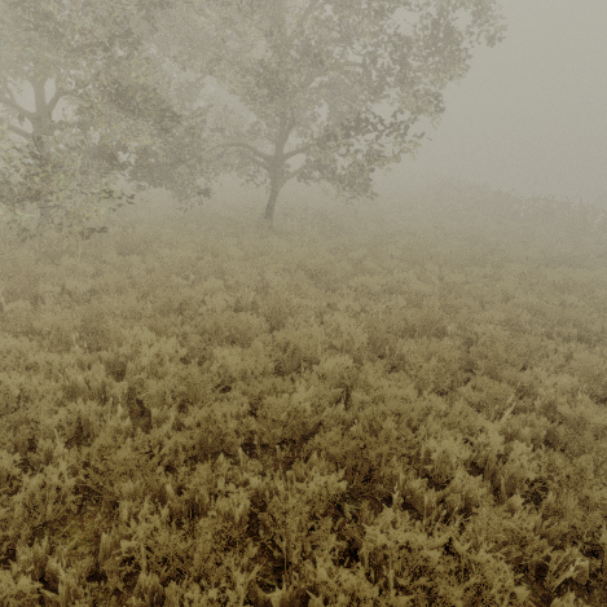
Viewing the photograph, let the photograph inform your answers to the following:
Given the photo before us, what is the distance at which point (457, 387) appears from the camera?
22.0 ft

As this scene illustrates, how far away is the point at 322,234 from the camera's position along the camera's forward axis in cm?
1408

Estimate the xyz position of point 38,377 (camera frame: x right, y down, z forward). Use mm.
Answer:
(-3190, 884, 4693)

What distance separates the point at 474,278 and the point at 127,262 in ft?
30.1

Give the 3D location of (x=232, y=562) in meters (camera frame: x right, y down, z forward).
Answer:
(-0.52, 1.83, 2.94)

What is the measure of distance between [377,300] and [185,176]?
7.77m

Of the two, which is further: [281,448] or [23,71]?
[23,71]

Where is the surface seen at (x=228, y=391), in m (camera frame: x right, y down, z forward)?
(-1.08, 1.24, 5.82)

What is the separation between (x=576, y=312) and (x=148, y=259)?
31.5 feet

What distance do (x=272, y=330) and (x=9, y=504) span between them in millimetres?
4991

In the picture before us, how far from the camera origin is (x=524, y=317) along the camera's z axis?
911 cm

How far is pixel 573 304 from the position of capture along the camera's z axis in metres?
10.9

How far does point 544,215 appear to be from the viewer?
26.9 meters

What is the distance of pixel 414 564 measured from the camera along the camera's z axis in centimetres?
341

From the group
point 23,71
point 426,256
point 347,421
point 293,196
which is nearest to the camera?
point 347,421

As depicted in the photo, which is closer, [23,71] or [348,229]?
[23,71]

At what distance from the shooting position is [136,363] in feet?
17.7

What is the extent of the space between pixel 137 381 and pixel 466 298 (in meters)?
7.07

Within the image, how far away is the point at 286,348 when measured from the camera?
6.44m

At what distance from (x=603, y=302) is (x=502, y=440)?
761 cm

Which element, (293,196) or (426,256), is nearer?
(426,256)

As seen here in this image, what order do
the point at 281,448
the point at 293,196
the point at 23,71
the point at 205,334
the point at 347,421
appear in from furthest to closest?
the point at 293,196 → the point at 23,71 → the point at 205,334 → the point at 347,421 → the point at 281,448

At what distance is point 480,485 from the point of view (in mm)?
4630
